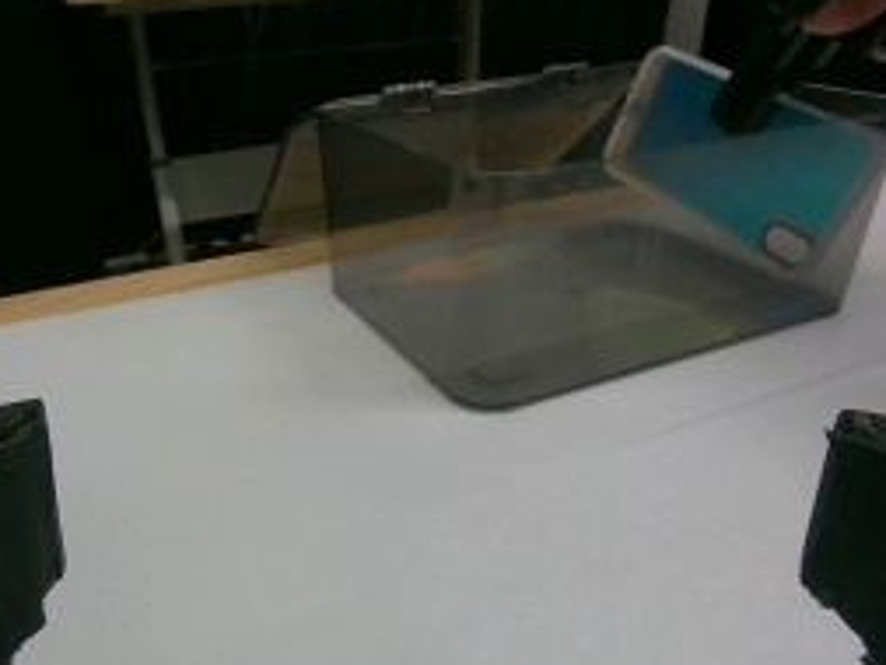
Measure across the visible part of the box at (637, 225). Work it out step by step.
Actual size ≈ 25.4 cm
Edges: (334, 260), (873, 198)
Apparent size = √((873 − 334)² + (260 − 198)²) = 543 px
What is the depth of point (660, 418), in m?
0.307
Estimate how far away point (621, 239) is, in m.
0.296
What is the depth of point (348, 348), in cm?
37.3
